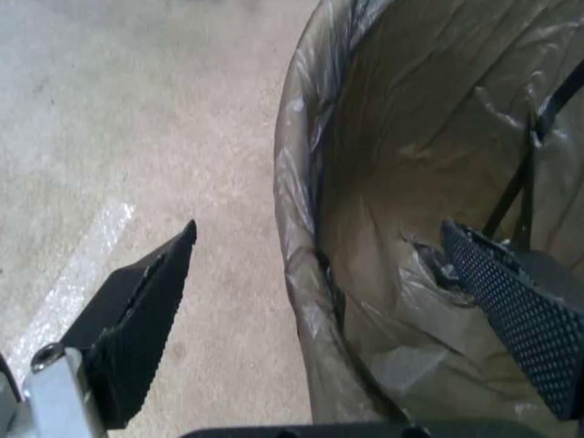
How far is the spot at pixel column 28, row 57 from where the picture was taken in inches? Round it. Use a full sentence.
Seen from the camera, the spot at pixel column 28, row 57 lies at a depth of 21 in.

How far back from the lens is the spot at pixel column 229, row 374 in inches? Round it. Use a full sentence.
From the lens, the spot at pixel column 229, row 374 is about 14 in away.

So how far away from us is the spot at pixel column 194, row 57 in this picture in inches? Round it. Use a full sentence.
The spot at pixel column 194, row 57 lies at roughly 21 in from the camera.

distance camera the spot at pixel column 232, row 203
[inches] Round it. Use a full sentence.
From where the picture was taken, the spot at pixel column 232, row 203 is about 17 in away.

